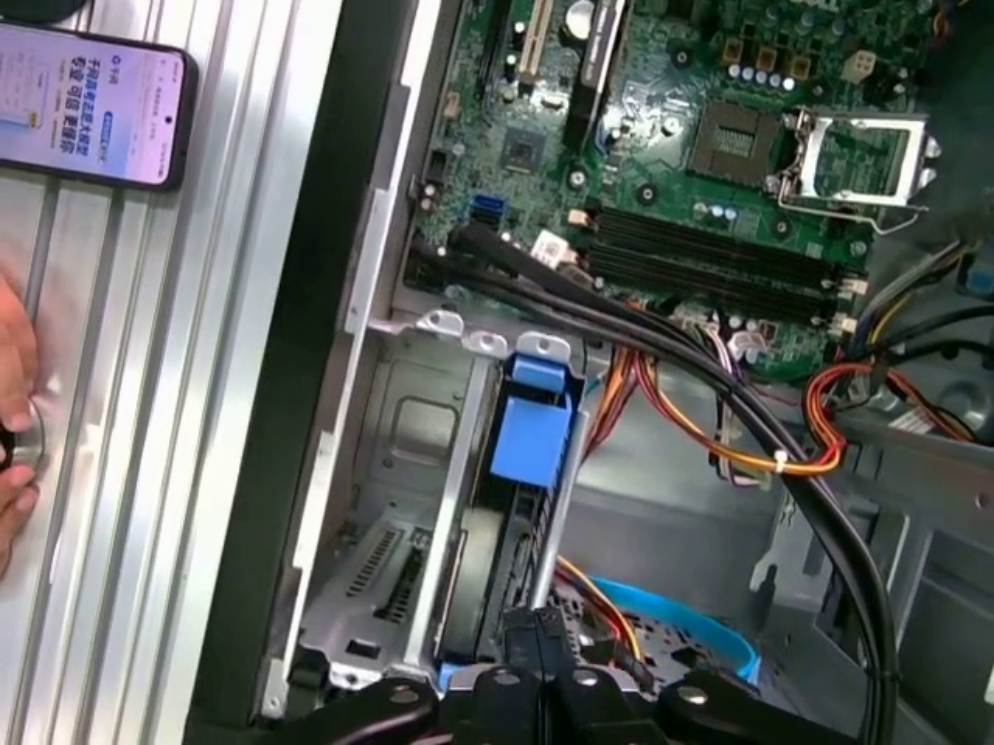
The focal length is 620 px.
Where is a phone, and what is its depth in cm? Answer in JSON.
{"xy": [95, 107], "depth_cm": 33.9}
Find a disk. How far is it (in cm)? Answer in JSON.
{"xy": [525, 429], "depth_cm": 19.9}
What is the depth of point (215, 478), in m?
0.365
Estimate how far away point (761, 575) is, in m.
0.300
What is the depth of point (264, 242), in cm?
35.6
